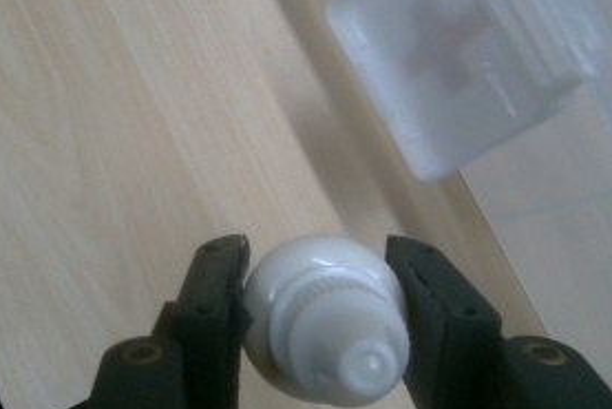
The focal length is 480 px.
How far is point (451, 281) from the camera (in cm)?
8.5
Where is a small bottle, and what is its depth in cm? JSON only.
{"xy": [325, 343], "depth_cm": 7.3}
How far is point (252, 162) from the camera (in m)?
0.20
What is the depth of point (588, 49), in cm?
11.0
